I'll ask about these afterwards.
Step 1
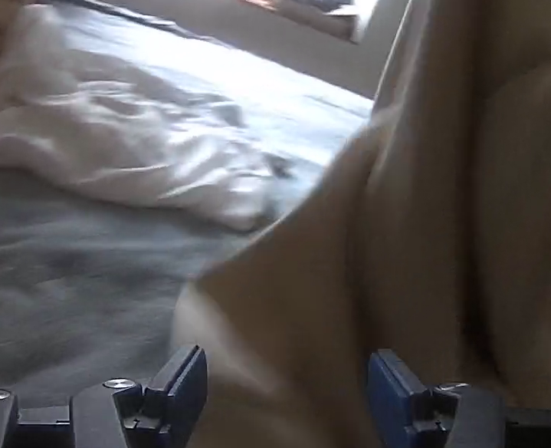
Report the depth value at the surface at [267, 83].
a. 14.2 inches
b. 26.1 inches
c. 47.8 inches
c.

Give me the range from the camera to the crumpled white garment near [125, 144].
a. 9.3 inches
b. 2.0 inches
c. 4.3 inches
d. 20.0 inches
d.

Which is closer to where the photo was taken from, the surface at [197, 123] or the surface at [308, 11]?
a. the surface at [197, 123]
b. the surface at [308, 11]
a.

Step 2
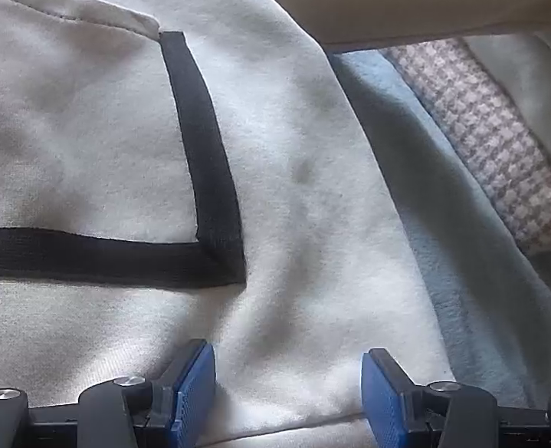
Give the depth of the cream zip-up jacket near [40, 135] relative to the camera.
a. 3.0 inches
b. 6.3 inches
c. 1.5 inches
b.

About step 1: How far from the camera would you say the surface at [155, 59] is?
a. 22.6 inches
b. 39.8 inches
b.

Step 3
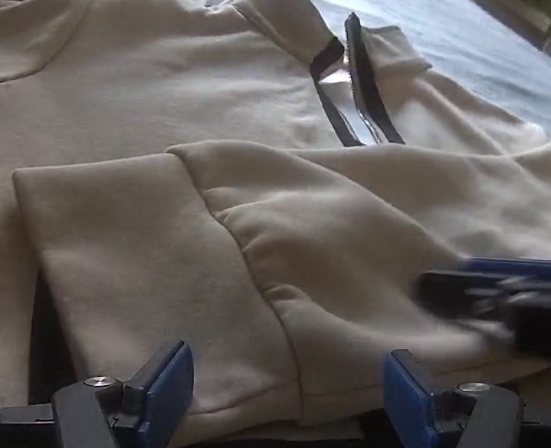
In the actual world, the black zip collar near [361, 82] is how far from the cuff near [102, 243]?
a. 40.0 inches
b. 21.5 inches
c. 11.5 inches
c.

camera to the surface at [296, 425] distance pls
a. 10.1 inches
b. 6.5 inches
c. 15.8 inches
b.

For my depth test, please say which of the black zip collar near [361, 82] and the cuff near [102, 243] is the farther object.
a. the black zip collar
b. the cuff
a.

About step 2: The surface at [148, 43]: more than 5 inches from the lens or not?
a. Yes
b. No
a.

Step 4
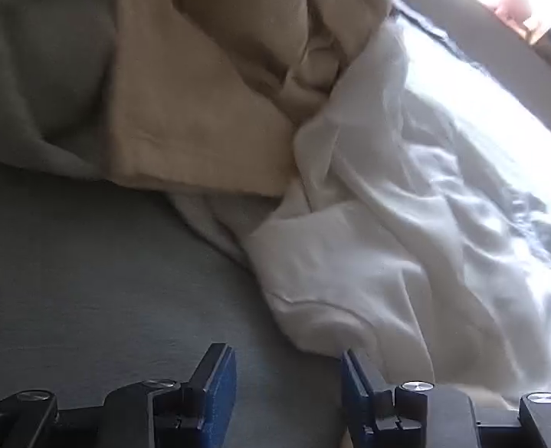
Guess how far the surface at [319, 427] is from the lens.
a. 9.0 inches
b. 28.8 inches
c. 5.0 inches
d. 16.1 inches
a.

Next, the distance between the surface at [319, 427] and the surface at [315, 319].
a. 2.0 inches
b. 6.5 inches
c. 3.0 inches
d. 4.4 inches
a.

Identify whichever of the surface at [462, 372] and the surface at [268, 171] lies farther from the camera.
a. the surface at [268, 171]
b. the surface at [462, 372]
a.

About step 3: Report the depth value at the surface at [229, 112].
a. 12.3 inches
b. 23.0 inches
a.

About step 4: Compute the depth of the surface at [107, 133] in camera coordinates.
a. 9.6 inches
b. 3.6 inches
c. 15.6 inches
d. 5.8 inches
a.

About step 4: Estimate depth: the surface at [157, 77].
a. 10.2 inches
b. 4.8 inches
a.

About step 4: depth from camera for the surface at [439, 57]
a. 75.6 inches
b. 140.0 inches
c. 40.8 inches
c.

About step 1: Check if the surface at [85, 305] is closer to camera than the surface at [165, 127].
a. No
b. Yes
b.

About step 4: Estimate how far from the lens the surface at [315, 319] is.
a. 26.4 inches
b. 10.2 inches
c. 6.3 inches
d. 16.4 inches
b.

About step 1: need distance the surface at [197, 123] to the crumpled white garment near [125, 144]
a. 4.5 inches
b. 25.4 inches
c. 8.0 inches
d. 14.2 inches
c.

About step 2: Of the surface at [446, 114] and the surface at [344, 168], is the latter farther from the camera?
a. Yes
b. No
b.

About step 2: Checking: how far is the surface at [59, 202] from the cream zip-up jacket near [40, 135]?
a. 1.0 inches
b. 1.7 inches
a.

